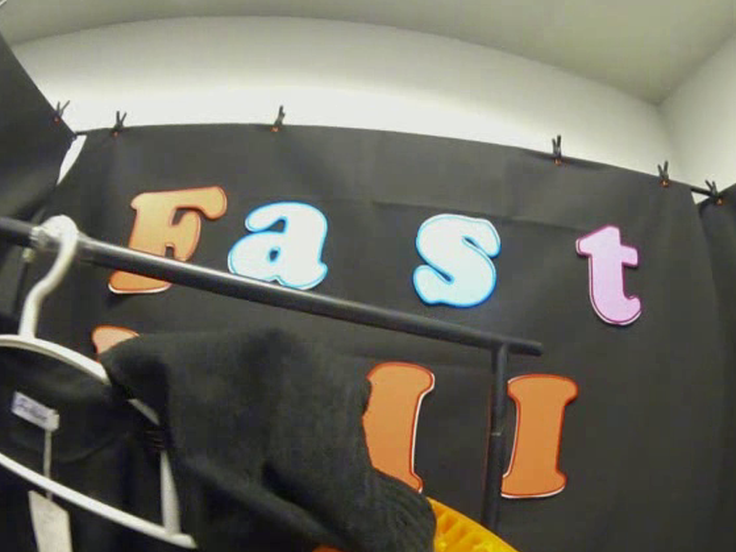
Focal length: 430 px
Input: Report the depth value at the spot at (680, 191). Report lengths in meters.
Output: Approx. 1.026 m
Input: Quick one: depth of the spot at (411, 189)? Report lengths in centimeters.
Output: Approx. 107.3 cm
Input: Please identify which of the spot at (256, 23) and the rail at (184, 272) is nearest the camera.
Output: The rail at (184, 272)
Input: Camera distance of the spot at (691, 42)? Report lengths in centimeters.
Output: Approx. 135.5 cm
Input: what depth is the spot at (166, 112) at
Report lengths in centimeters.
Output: Approx. 127.6 cm
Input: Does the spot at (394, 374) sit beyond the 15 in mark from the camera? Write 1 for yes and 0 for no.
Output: 1
